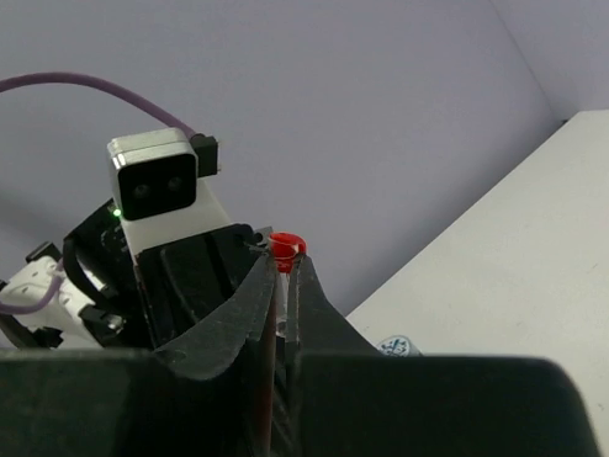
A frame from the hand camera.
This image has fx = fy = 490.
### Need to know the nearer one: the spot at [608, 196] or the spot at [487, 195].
Pretty sure it's the spot at [608, 196].

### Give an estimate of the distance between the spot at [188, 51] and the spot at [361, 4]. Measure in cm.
About 30.1 cm, straight-line.

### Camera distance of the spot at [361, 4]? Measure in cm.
79.3 cm from the camera.

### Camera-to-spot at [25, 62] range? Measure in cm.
It's about 67.2 cm away.

